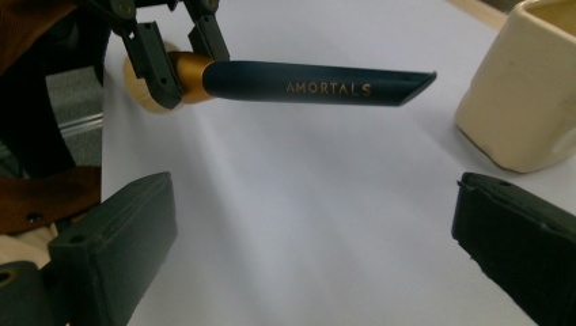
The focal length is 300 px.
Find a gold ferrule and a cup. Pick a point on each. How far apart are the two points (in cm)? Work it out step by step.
Gold ferrule: pixel (190, 64), depth ≈ 14.2 cm
Cup: pixel (516, 107), depth ≈ 21.5 cm
Gap in the image plane ≈ 21.5 cm
Depth gap = 21.5 - 14.2 = 7.3 cm
Total distance = sqrt(gap in the image plane^2 + depth gap^2) = sqrt(21.5^2 + 7.3^2) = 22.7 cm
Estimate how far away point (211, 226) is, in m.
0.219
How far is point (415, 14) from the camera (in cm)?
41.4
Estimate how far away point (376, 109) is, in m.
0.294
